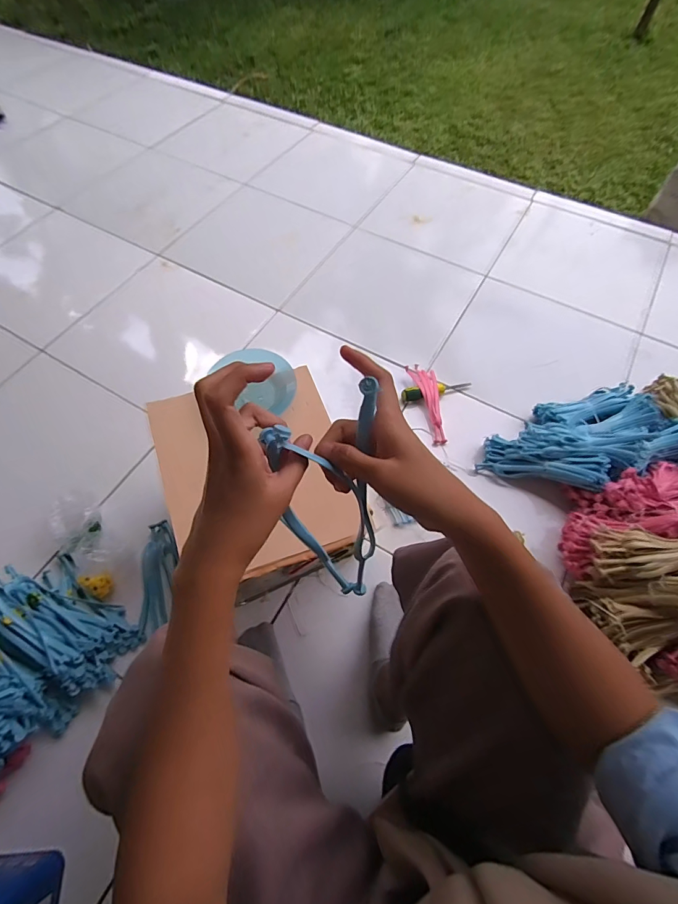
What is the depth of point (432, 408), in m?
0.863
